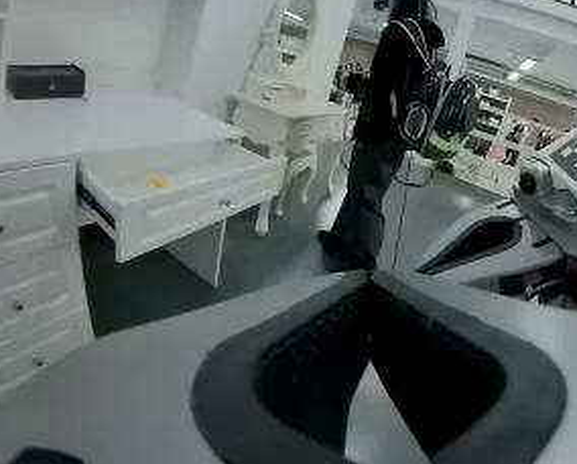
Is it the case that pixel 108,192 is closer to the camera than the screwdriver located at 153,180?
yes
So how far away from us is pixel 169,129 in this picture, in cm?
Roughly 90.7 cm.
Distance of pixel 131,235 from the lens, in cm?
About 62.0 cm.
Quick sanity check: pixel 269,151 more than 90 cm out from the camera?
yes
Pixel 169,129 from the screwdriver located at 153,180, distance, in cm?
That's roughly 16.4 cm.
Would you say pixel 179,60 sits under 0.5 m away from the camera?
no
